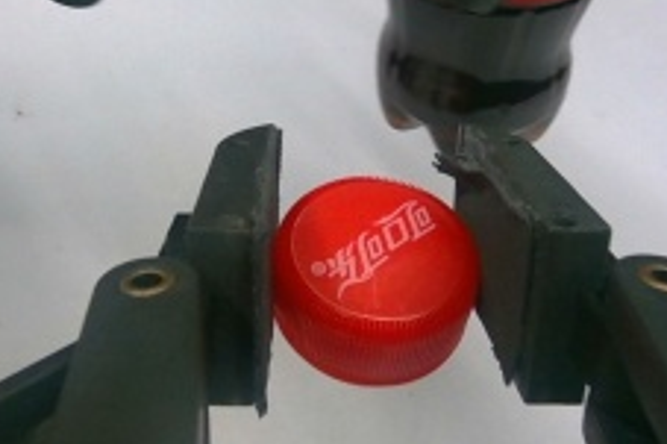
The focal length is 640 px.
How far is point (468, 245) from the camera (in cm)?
9.2
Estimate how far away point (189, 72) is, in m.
0.378
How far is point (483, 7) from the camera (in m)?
0.153
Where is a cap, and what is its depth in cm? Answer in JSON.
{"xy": [371, 277], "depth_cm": 8.6}
